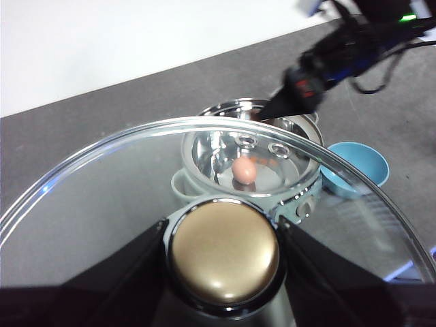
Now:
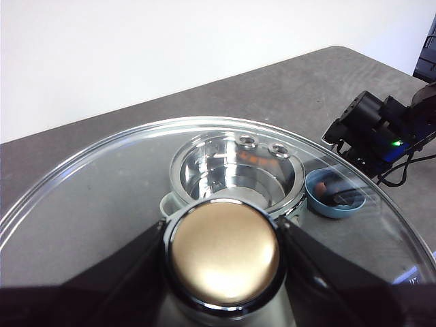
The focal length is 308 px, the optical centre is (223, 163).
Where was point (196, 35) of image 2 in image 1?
[210, 1]
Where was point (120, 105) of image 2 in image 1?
[130, 77]
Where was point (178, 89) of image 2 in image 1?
[190, 60]
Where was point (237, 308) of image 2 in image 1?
moved
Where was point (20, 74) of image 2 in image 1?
[28, 43]
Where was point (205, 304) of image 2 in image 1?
moved
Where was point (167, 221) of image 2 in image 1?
moved
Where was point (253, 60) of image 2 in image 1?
[269, 29]
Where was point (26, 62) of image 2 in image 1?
[33, 30]
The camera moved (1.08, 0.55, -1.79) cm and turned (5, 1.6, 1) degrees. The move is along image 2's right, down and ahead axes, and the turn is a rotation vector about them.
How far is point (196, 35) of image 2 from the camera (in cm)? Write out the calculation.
In image 1: (210, 1)
Lens distortion: small
With the camera's turn undone = (210, 1) rotated by (-5, -1.6, -1) degrees = (200, 34)
Parallax in x = 200 - 196 = 4 px, too small to triangulate
Depth ≈ 92.5 cm
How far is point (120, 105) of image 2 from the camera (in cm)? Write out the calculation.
In image 1: (130, 77)
Lens distortion: small
With the camera's turn undone = (130, 77) rotated by (-5, -1.6, -1) degrees = (121, 106)
Parallax in x = 121 - 120 = 1 px, too small to triangulate
Depth ≈ 94.0 cm
